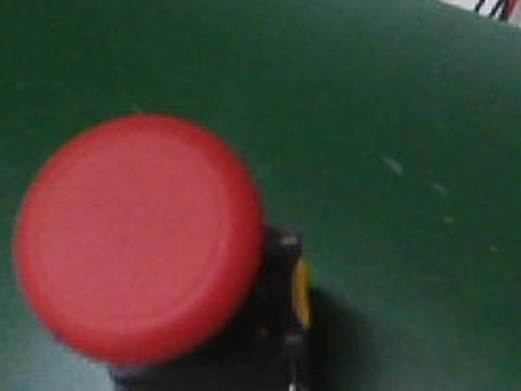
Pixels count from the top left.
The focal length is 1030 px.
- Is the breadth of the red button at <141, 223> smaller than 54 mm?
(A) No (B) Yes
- (B) Yes
